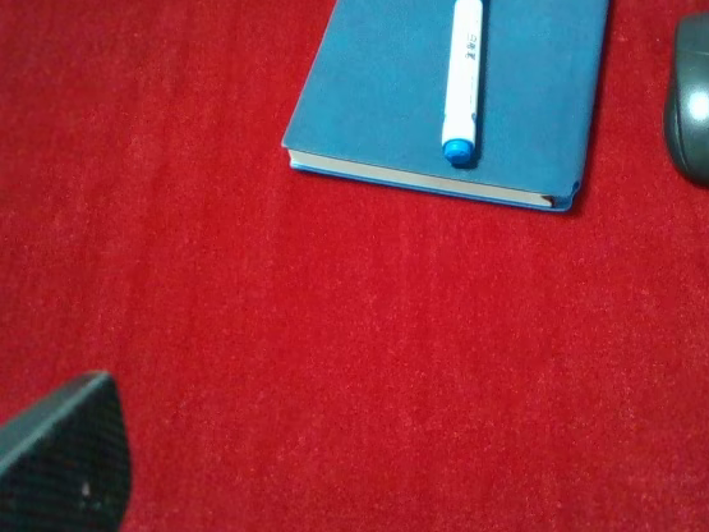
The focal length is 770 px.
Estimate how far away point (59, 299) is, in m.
0.388
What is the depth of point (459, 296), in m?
0.377
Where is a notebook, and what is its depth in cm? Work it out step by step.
Location: (367, 117)
Opposite edges: (327, 27), (597, 70)
Apparent span = √((597 − 327)² + (70 − 27)²) = 273 px
Physical span ≈ 15.4 cm
Depth = focal length × physical span ÷ apparent span = 770 × 15.4 ÷ 273 = 43.4 cm
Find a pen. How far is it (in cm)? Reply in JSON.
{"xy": [466, 27], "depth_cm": 42.6}
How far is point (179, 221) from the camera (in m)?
0.408
